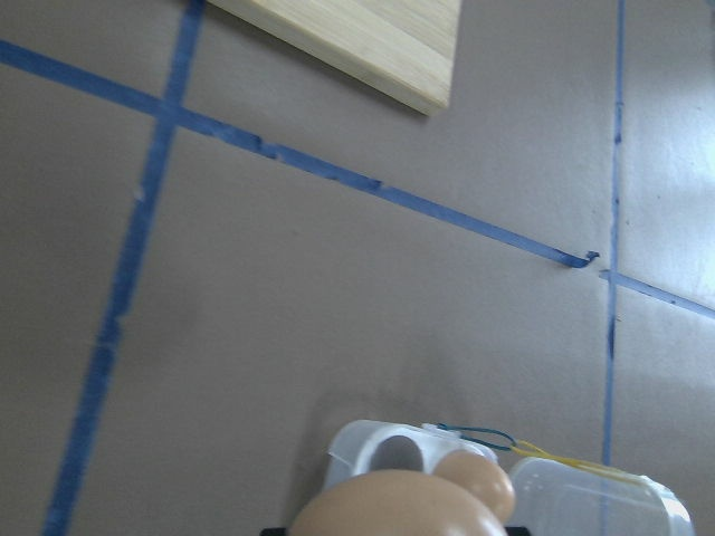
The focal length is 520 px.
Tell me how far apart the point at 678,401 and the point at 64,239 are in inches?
21.82

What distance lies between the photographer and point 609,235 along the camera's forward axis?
0.474 meters

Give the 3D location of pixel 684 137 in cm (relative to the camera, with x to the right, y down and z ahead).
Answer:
(36.8, -15.1, 58.5)

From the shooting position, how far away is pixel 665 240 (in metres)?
0.534

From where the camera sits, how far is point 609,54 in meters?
0.508

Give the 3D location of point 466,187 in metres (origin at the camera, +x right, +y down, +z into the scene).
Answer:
(0.078, -0.060, 0.372)

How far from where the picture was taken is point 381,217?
12.81 inches

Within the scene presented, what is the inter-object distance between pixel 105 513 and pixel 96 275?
10.3 cm

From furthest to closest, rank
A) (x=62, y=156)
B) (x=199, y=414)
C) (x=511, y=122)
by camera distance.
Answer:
(x=511, y=122) → (x=199, y=414) → (x=62, y=156)

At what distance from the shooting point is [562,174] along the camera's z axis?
442mm

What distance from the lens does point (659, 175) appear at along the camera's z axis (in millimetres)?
540

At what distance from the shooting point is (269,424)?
270 millimetres

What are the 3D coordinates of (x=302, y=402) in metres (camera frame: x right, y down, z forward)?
(-0.030, 0.071, 0.281)

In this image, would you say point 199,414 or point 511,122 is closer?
point 199,414

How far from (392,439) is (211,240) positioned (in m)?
0.142

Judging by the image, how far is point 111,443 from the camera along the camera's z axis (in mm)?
226

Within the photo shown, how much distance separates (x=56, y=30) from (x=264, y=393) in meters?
0.195

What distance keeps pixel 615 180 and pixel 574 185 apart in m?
0.067

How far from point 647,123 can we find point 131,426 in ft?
1.809

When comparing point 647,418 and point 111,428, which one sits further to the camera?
point 647,418

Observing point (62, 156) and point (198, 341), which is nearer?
point (62, 156)

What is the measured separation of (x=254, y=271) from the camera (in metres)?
0.273

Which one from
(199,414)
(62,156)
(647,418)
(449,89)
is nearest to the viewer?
(62,156)
